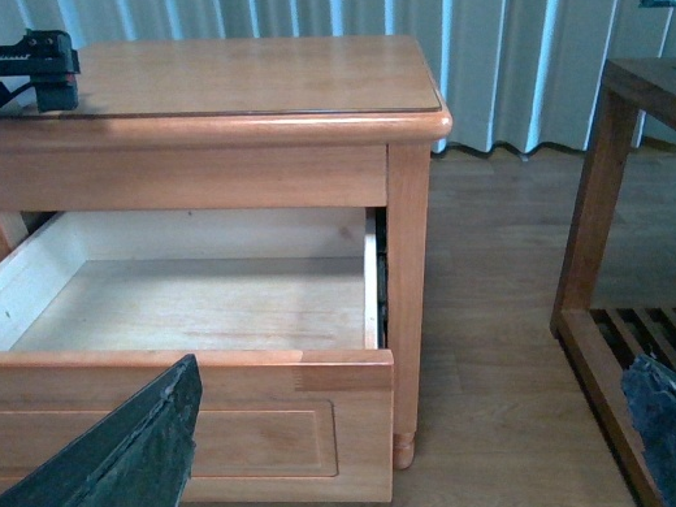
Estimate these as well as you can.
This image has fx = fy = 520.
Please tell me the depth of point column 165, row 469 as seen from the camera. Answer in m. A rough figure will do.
0.09
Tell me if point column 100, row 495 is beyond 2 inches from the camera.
yep
